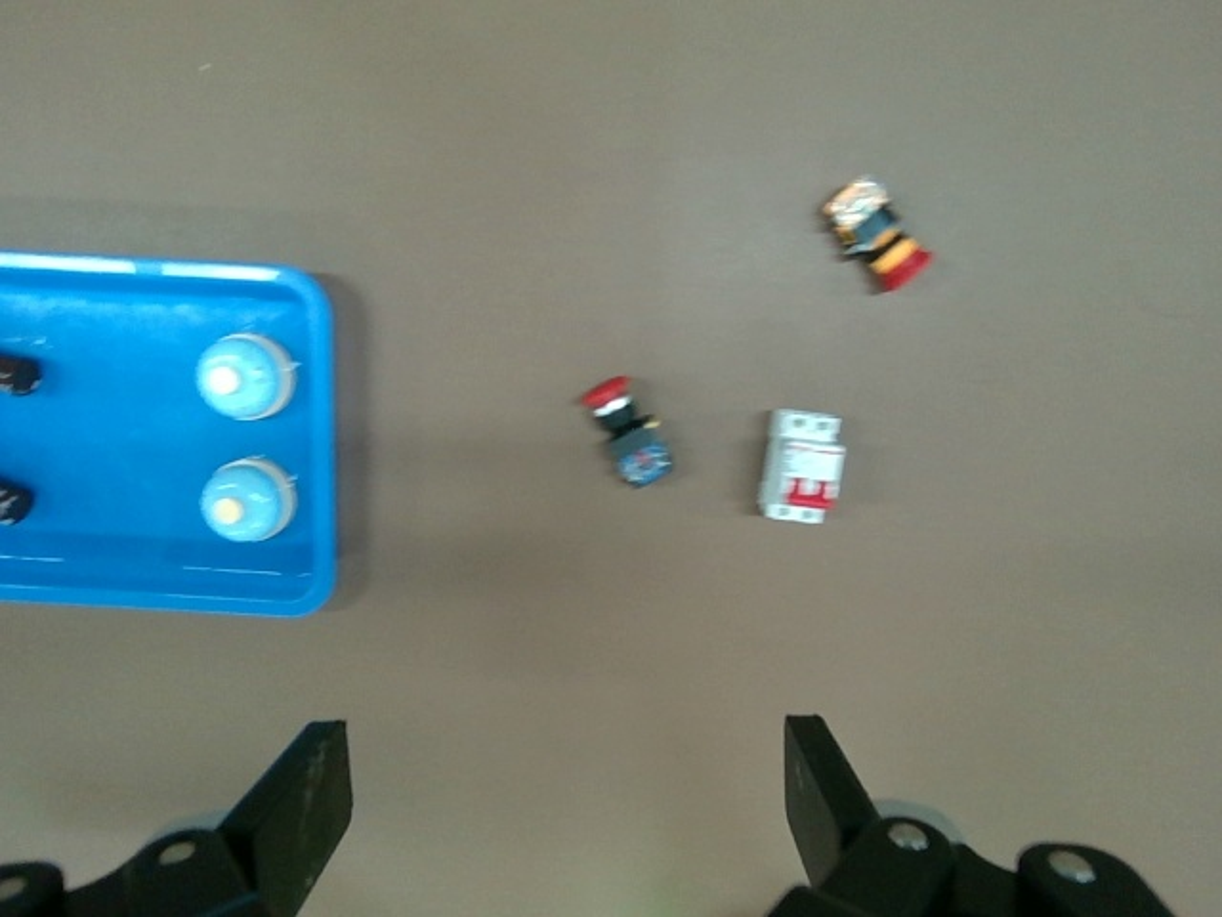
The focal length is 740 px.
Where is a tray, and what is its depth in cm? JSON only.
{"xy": [117, 444], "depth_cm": 57.4}
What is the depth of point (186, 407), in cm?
56.7
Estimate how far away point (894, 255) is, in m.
0.507
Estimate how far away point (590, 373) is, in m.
0.556
